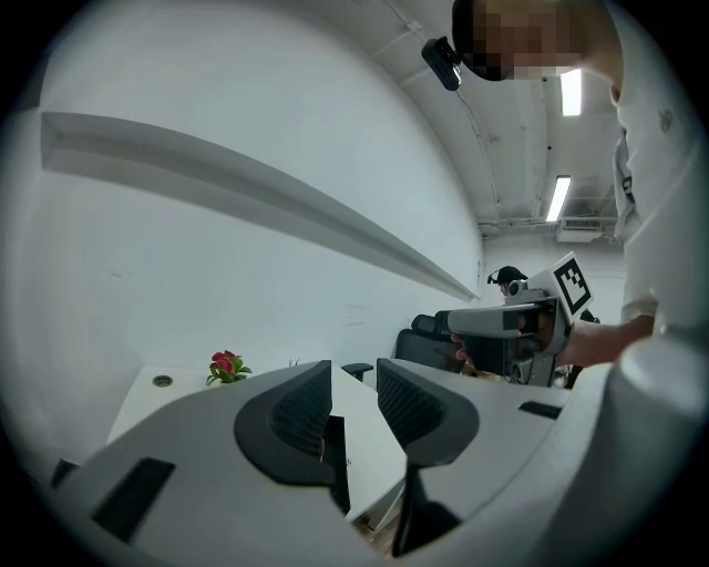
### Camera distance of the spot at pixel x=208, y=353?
approx. 44.7 centimetres

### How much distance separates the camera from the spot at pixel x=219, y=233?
approx. 45.7 centimetres

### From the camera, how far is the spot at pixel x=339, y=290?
approx. 81.2 centimetres

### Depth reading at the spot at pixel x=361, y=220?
approx. 73.3 centimetres

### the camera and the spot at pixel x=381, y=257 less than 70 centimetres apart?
no

